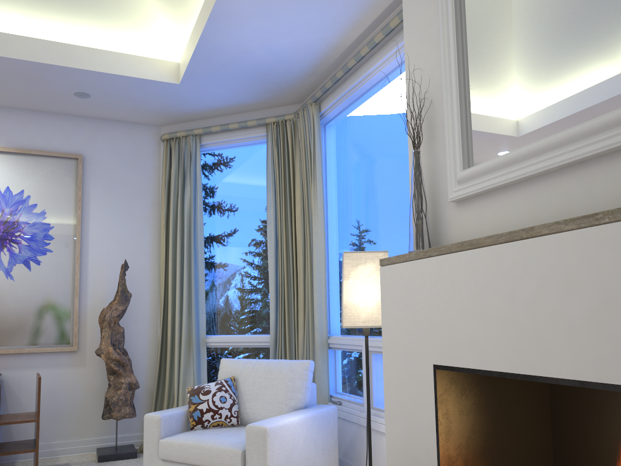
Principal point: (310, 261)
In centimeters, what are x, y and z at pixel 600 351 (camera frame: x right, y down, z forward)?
(60, 18, 111)

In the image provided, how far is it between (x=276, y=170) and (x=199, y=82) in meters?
0.79

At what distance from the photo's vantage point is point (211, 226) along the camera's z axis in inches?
164

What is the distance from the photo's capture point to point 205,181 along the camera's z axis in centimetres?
423

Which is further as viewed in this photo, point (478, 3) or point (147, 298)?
point (147, 298)

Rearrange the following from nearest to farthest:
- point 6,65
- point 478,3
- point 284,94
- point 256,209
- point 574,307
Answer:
point 574,307 < point 478,3 < point 6,65 < point 284,94 < point 256,209

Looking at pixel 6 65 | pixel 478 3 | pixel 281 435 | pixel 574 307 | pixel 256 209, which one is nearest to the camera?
pixel 574 307

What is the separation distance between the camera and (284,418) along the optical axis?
258cm

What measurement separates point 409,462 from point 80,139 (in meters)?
3.51

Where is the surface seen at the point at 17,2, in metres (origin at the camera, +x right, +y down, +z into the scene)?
(-1.74, -1.53, 3.18)

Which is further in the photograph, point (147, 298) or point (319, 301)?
point (147, 298)

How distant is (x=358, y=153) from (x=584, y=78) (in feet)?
6.74

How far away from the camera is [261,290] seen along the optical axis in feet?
13.0

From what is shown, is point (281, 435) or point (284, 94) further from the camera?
point (284, 94)

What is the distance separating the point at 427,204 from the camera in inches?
72.3

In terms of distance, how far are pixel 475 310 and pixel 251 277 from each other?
271cm

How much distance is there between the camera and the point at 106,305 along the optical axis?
13.2ft

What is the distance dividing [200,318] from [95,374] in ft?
2.82

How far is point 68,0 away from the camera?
3235mm

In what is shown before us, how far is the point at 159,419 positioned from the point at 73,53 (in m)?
2.28

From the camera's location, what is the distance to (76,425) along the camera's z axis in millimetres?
3861

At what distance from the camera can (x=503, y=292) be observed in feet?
4.47

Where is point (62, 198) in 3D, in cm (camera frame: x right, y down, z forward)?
(-184, -47, 397)
